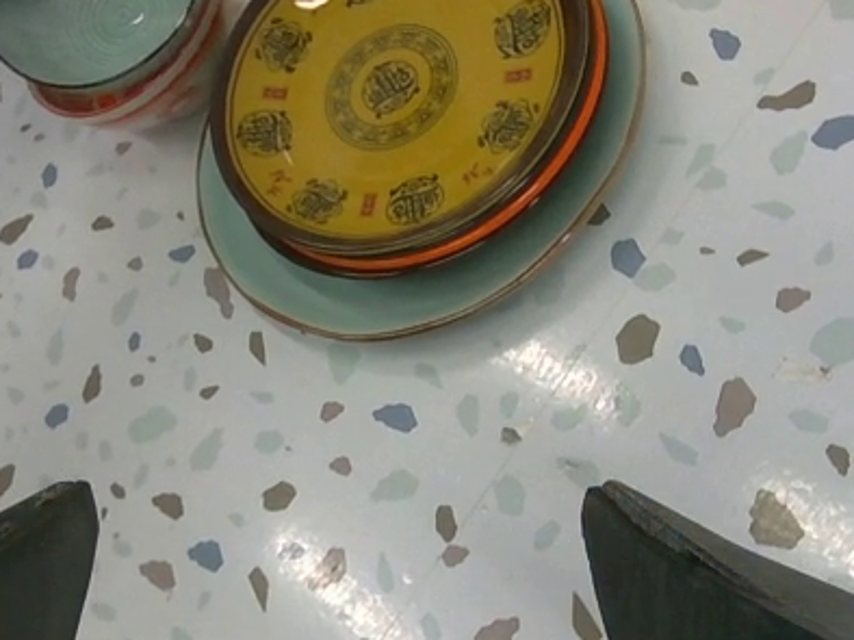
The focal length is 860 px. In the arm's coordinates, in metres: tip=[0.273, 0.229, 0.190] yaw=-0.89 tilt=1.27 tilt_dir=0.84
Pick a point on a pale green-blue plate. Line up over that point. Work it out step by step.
Pale green-blue plate: at (341, 309)
Spot straight below the gripper: (568, 605)
Offset right in the picture ≈ -0.073 m
Offset up in the picture ≈ 0.117 m
Picture right, in the arm's axes = (cos(yaw), sin(yaw)) = (cos(-0.89), sin(-0.89)) = (0.629, -0.777)
Picture up, in the arm's axes = (-sin(yaw), cos(yaw)) = (0.777, 0.629)
Move = offset right · picture right + offset up · picture up = -0.073 · (0.629, -0.777) + 0.117 · (0.777, 0.629) = (0.045, 0.130) m
New position = tip + move = (0.273, 0.229) + (0.045, 0.130) = (0.318, 0.359) m
Length of the move = √(0.045² + 0.130²) = 0.138 m
Lined up already (within 0.02 m)? 0.138 ≥ 0.02, so no
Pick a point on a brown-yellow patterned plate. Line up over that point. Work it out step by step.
Brown-yellow patterned plate: at (399, 87)
Spot straight below the gripper: (568, 605)
Offset right in the picture ≈ -0.036 m
Offset up in the picture ≈ 0.194 m
Picture right, in the arm's axes = (cos(yaw), sin(yaw)) = (cos(-0.89), sin(-0.89)) = (0.629, -0.777)
Picture up, in the arm's axes = (-sin(yaw), cos(yaw)) = (0.777, 0.629)
Move = offset right · picture right + offset up · picture up = -0.036 · (0.629, -0.777) + 0.194 · (0.777, 0.629) = (0.128, 0.150) m
New position = tip + move = (0.273, 0.229) + (0.128, 0.150) = (0.401, 0.379) m
Length of the move = √(0.128² + 0.150²) = 0.197 m
Lined up already (within 0.02 m)? 0.197 ≥ 0.02, so no
